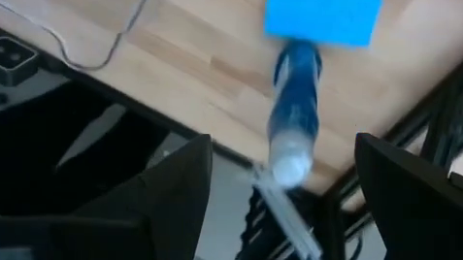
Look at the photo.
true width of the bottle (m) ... 0.035
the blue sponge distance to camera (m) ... 0.298
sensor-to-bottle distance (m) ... 0.227
